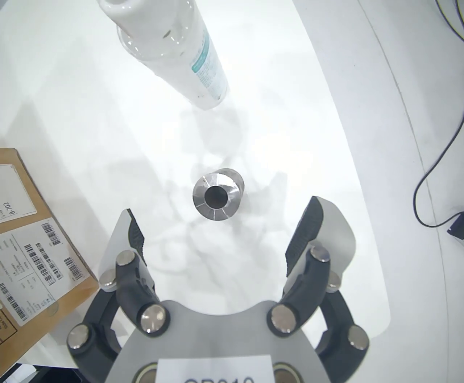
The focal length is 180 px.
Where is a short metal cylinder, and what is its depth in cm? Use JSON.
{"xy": [217, 197], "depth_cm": 13.1}
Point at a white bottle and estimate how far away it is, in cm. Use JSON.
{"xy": [173, 47], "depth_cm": 7.2}
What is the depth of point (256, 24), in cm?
13.5
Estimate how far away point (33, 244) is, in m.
0.200
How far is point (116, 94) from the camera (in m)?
0.172
